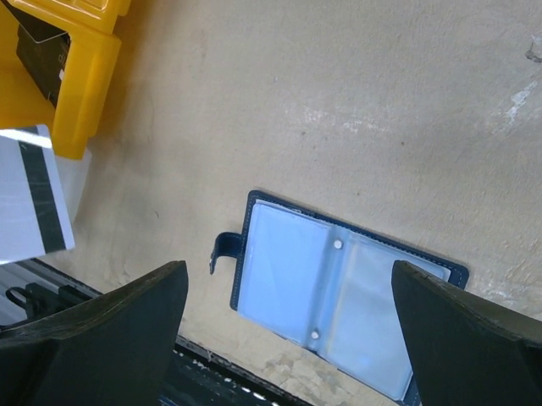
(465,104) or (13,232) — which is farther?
(13,232)

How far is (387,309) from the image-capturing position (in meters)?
0.223

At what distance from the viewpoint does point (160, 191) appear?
34.5 centimetres

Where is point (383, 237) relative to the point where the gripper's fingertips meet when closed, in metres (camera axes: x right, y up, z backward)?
(0.064, 0.006, -0.082)

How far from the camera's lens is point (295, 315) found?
26.5 centimetres

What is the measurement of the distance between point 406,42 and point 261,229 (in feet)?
0.508

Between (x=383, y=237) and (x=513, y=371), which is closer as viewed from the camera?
(x=513, y=371)

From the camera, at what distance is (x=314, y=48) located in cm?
23.9

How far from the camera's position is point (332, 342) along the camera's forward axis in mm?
250

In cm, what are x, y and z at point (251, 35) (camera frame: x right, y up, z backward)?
(-1.3, 12.0, -26.5)

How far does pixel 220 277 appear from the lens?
0.316 metres

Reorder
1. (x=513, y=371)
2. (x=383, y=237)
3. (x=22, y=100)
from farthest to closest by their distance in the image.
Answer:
1. (x=22, y=100)
2. (x=383, y=237)
3. (x=513, y=371)

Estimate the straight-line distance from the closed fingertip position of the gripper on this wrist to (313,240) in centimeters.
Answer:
10.4

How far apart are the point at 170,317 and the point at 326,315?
0.147 meters

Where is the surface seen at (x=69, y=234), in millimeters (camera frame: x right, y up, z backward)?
(-137, -22, -257)

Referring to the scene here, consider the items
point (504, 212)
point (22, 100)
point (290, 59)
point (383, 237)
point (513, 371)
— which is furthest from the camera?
point (22, 100)

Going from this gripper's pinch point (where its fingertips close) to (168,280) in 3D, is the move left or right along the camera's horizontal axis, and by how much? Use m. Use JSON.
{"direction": "left", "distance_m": 0.041}

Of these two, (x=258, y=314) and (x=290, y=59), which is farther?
(x=258, y=314)

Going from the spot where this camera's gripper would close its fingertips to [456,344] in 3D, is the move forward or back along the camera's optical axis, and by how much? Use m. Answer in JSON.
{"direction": "back", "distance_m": 0.060}

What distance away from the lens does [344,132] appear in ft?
0.770

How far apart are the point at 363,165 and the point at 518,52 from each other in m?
0.099

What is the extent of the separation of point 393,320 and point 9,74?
0.432 m

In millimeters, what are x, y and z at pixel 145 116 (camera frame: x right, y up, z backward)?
(-114, 79, -342)

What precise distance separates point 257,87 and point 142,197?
165 millimetres

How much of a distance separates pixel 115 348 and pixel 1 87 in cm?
38.1

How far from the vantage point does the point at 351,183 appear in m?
0.237

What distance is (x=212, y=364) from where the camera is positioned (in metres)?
0.337
